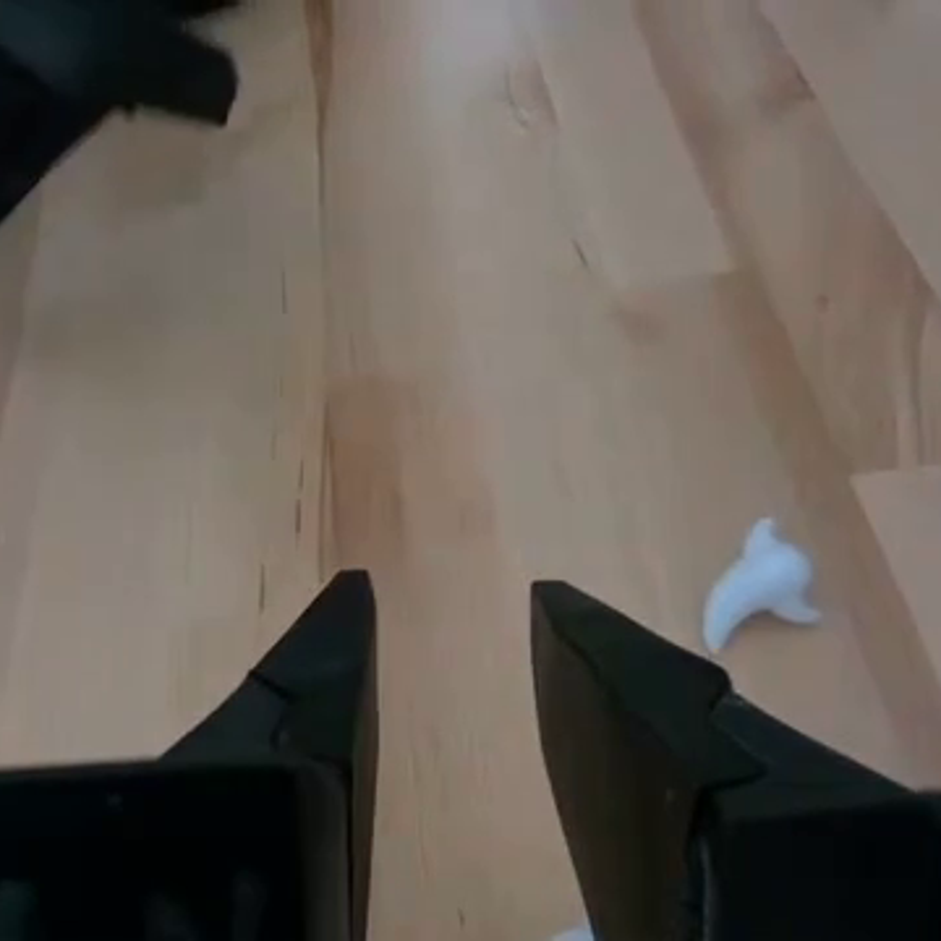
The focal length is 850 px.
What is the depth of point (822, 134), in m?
0.29
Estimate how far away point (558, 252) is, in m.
0.28
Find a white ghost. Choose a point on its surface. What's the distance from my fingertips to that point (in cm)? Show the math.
Where the fingertips would meet: at (499, 626), depth ≈ 11.0 cm
White ghost: at (761, 586), depth ≈ 20.1 cm
Forward = object depth - fingertip depth = 20.1 - 11.0 = 9.1 cm
Right of the fingertips ≈ 7.1 cm
Down from the fingertips ≈ 0.7 cm
Straight-line distance = √(forward² + right² + down²) = √(9.1² + 7.1² + 0.7²) = 11.6 cm
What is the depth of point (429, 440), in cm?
24.9
